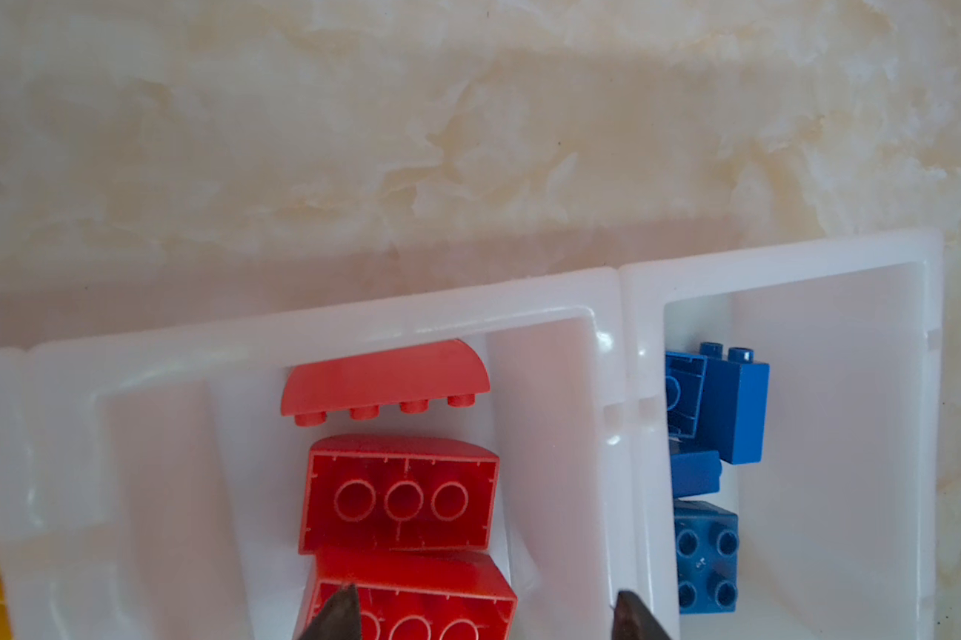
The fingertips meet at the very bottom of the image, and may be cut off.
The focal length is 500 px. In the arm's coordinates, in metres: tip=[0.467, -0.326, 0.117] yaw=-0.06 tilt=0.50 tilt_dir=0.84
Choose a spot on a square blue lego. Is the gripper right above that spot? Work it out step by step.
Square blue lego: at (735, 381)
Where the gripper would land: (410, 481)
Gap right in the picture ≈ 0.129 m
Gap up in the picture ≈ 0.024 m
Picture right, in the arm's axes = (cos(yaw), sin(yaw)) = (cos(-0.06), sin(-0.06)) = (0.998, -0.060)
Picture up, in the arm's axes = (-sin(yaw), cos(yaw)) = (0.060, 0.998)
Move = gap right · picture right + gap up · picture up = 0.129 · (0.998, -0.060) + 0.024 · (0.060, 0.998) = (0.130, 0.016) m
New position = tip + move = (0.467, -0.326) + (0.130, 0.016) = (0.597, -0.310) m
Length of the move = √(0.130² + 0.016²) = 0.131 m
Lined up (within 0.02 m)? 0.131 ≥ 0.02, so no
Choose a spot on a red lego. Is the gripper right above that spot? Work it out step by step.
Red lego: at (439, 601)
Where the gripper would land: (410, 481)
Gap right in the picture ≈ 0.006 m
Gap up in the picture ≈ -0.033 m
Picture right, in the arm's axes = (cos(yaw), sin(yaw)) = (cos(-0.06), sin(-0.06)) = (0.998, -0.060)
Picture up, in the arm's axes = (-sin(yaw), cos(yaw)) = (0.060, 0.998)
Move = gap right · picture right + gap up · picture up = 0.006 · (0.998, -0.060) + (-0.033) · (0.060, 0.998) = (0.004, -0.033) m
New position = tip + move = (0.467, -0.326) + (0.004, -0.033) = (0.471, -0.359) m
Length of the move = √(0.004² + (-0.033)²) = 0.033 m
Lined up (within 0.02 m)? 0.033 ≥ 0.02, so no
